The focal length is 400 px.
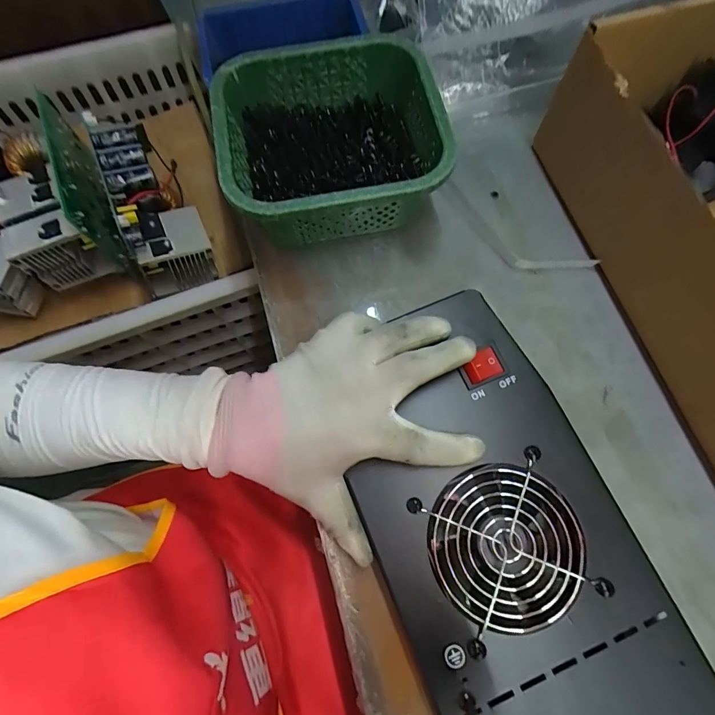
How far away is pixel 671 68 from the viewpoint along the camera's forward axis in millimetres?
323

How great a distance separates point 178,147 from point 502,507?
0.59 meters

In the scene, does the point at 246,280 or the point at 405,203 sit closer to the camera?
the point at 405,203

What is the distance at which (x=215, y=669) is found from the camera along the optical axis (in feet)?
0.72

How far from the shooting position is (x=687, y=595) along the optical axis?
251 millimetres

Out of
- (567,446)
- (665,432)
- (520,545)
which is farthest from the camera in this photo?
(665,432)

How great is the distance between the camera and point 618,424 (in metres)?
0.29

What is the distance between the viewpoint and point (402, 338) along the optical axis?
0.846ft

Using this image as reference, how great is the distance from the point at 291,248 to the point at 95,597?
27.1cm

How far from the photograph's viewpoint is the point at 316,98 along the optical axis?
1.138ft

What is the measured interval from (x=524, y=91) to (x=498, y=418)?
31.8cm

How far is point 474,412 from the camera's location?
26.8 centimetres

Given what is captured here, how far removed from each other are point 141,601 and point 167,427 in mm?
92

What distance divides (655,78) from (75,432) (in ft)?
1.67

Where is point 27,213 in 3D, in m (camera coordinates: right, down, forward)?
(-0.309, -0.135, 0.375)

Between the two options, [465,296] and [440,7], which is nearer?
[465,296]

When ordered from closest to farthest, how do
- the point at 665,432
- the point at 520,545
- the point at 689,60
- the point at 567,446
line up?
the point at 520,545
the point at 567,446
the point at 665,432
the point at 689,60

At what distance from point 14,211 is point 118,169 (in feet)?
0.34

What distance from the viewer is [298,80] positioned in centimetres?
33.7

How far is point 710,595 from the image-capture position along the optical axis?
253mm

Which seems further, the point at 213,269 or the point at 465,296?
the point at 213,269

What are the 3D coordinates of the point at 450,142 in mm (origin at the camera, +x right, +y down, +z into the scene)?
(66, -153, 285)

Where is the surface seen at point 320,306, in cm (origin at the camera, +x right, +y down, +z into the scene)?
(-3.1, -4.2, 32.7)
